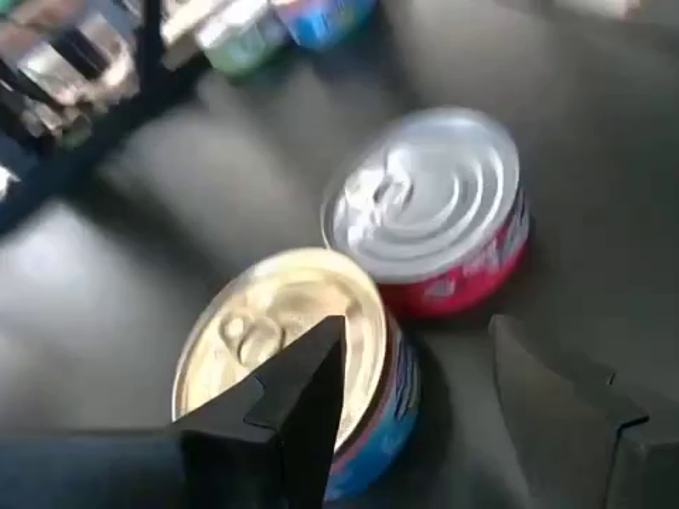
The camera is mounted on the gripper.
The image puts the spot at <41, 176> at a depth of four hundred forty-seven millimetres.
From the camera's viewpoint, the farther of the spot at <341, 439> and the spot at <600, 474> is the spot at <341, 439>.
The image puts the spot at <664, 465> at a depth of forty-seven millimetres.
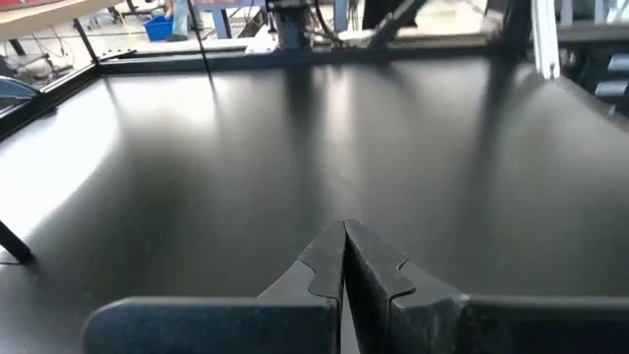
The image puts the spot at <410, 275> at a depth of sixty-six millimetres.
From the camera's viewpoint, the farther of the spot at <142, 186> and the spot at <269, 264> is the spot at <142, 186>.
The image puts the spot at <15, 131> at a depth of four hundred twenty-one millimetres.
